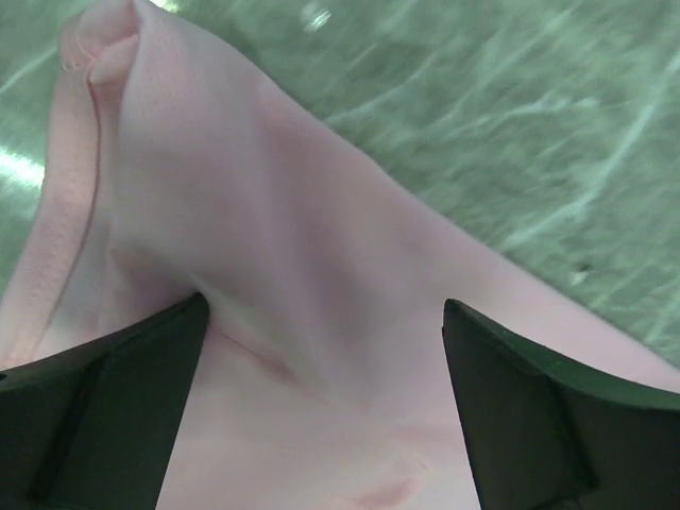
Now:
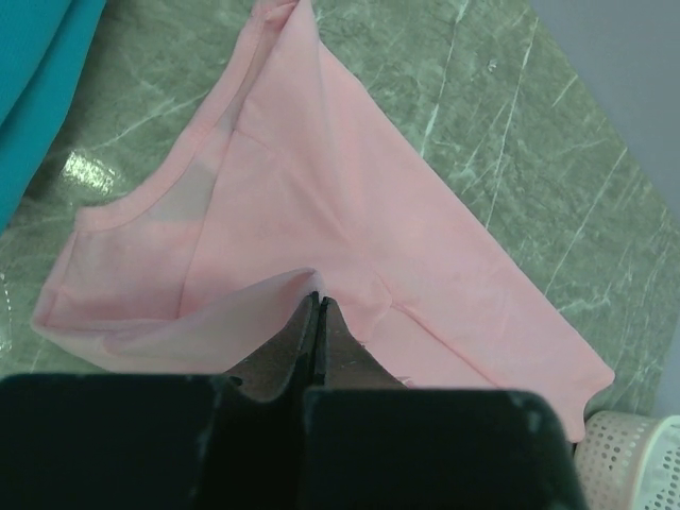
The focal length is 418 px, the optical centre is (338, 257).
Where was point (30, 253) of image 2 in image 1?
out of view
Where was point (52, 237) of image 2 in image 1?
out of view
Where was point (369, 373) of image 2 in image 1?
on the gripper
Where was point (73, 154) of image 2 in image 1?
out of view
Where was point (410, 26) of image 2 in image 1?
out of view
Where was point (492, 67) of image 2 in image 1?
out of view
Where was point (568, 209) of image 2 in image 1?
out of view
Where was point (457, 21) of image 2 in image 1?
out of view
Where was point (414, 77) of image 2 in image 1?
out of view
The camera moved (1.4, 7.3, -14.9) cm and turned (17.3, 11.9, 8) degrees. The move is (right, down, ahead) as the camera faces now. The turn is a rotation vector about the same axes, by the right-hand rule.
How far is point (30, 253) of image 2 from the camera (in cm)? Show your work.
Same point in image 1: out of view, so can't triangulate
Depth by eye ≈ 22.5 cm
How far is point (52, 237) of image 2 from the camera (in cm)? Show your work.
Same point in image 1: out of view, so can't triangulate
Depth by eye ≈ 23.0 cm
